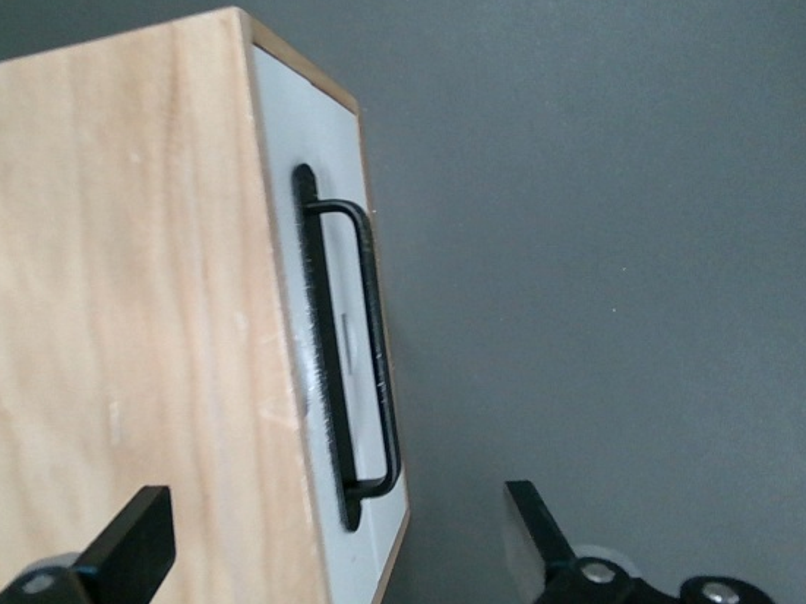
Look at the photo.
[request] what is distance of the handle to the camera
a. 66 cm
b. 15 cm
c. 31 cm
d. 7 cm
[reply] c.
